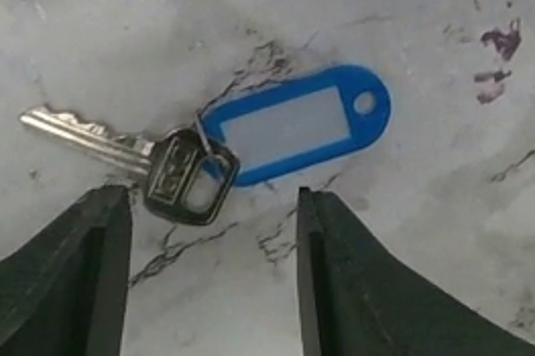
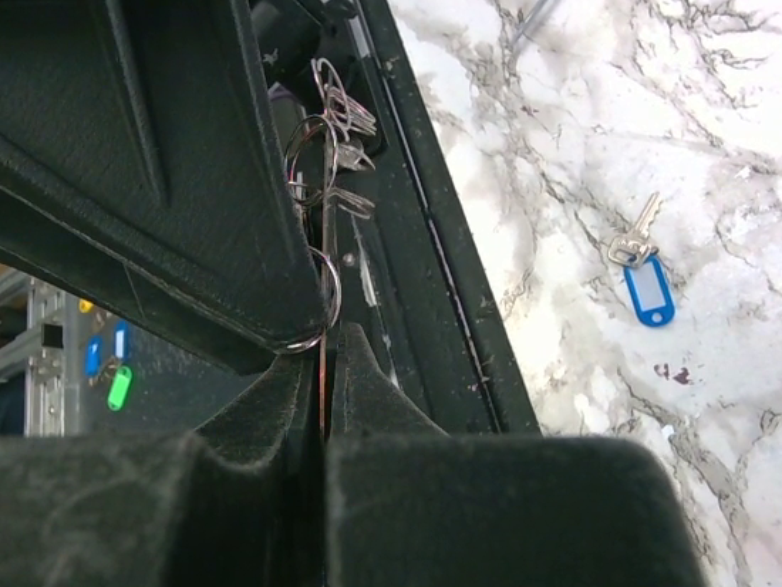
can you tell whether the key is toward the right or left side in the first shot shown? Left
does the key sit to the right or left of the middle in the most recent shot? Right
